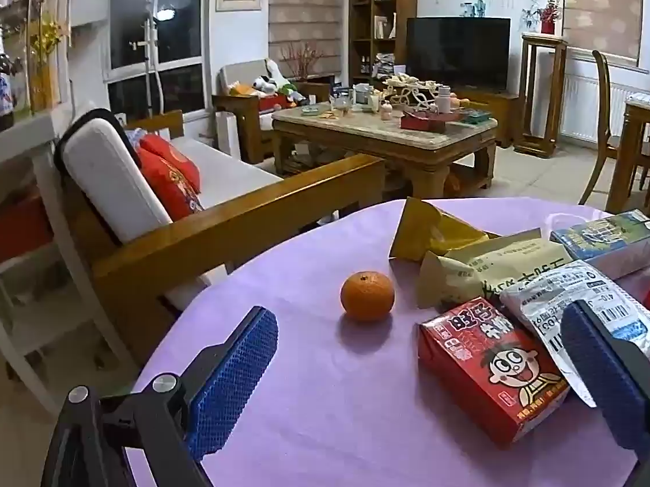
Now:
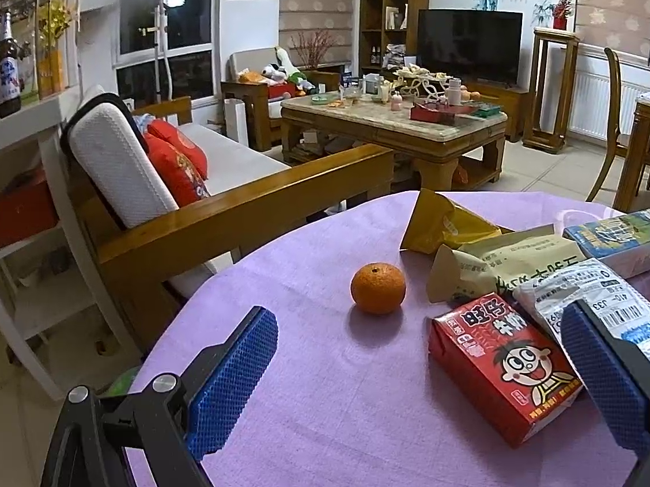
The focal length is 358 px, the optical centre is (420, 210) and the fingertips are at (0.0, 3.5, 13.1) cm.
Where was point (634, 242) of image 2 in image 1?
[621, 242]
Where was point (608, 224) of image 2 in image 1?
[595, 225]
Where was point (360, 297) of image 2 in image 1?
[350, 305]
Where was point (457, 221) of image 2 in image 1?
[443, 228]
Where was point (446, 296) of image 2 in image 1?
[434, 301]
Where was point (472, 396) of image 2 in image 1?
[460, 398]
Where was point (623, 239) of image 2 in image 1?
[609, 240]
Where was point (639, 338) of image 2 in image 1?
[624, 337]
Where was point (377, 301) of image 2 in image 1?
[366, 309]
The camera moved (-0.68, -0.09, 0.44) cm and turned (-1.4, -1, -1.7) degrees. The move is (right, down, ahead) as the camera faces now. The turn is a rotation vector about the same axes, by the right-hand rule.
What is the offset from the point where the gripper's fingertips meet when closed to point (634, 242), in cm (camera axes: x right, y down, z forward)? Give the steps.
Match in image 1: (621, 242)
Lens distortion: too large to triangulate
Estimated depth ≈ 26.1 cm
Right of the camera ≈ 17.9 cm
Down from the camera ≈ 2.6 cm
From the fingertips = (right, down, depth) - fingertips = (17.9, 2.6, 26.1) - (0.0, 3.5, 13.1) = (17.9, -0.9, 13.0) cm
Between the fingers? no
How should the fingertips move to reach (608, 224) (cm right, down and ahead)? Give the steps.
Match in image 1: (595, 225)
Lens distortion: too large to triangulate
Estimated depth ≈ 28.4 cm
Right of the camera ≈ 16.6 cm
Down from the camera ≈ 1.2 cm
From the fingertips = (right, down, depth) - fingertips = (16.6, 1.2, 28.4) - (0.0, 3.5, 13.1) = (16.6, -2.3, 15.3) cm
Between the fingers? no
